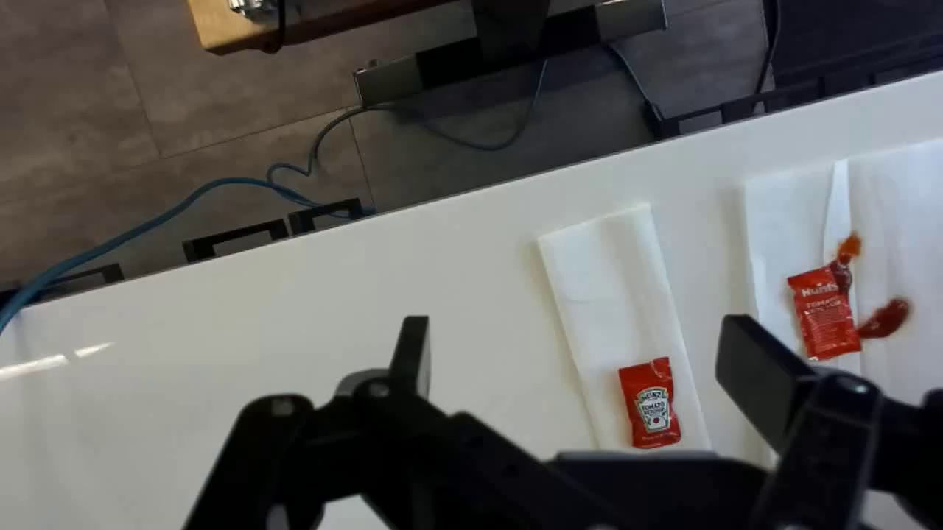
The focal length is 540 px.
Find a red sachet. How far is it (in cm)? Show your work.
Location: (646, 383)
Opposite edges: (628, 408), (672, 399)
Apparent size = sqrt((672 - 628)^2 + (408 - 399)^2) = 45 px
Real size: about 3.3 cm
Depth = focal length * real size / apparent size = 540 * 3.3 / 45 = 39.6 cm
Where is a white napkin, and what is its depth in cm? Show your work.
Location: (604, 263)
Opposite edges: (571, 353), (679, 326)
Apparent size = sqrt((679 - 571)^2 + (353 - 326)^2) = 111 px
Real size: about 8.1 cm
Depth = focal length * real size / apparent size = 540 * 8.1 / 111 = 39.4 cm
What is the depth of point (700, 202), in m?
0.380
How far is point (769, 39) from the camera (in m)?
1.083
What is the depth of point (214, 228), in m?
1.225
